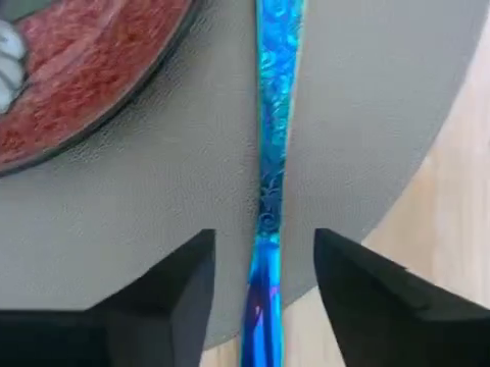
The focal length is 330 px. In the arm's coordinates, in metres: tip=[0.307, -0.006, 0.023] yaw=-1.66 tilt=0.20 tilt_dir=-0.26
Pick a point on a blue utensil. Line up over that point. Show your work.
Blue utensil: at (268, 194)
Spot straight below the gripper: (255, 218)
Gap right in the image ≈ 0.006 m
Gap up in the image ≈ 0.011 m
Image right, in the arm's axes = (cos(yaw), sin(yaw)) = (cos(-1.66), sin(-1.66)) = (-0.089, -0.996)
Image up, in the arm's axes = (-sin(yaw), cos(yaw)) = (0.996, -0.089)
Move = gap right · image right + gap up · image up = 0.006 · (-0.089, -0.996) + 0.011 · (0.996, -0.089) = (0.010, -0.007) m
Goal = tip + move = (0.307, -0.006) + (0.010, -0.007) = (0.317, -0.013) m
Distance to move = √(0.010² + (-0.007)²) = 0.012 m
Already lined up (within 0.02 m)? 0.012 < 0.02, so yes
